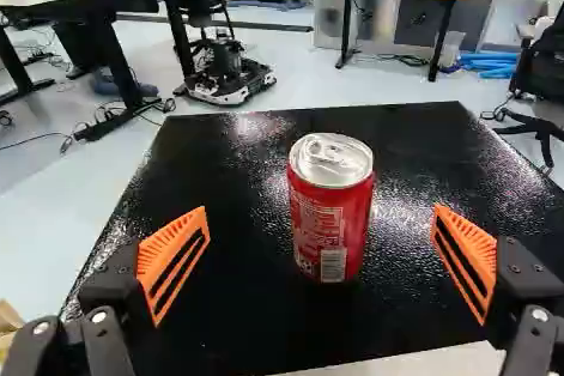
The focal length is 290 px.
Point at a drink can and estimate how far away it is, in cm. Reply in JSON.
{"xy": [329, 218], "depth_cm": 17.5}
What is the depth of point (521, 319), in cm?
10.5
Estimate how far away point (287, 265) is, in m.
0.236
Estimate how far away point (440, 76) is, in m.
2.702
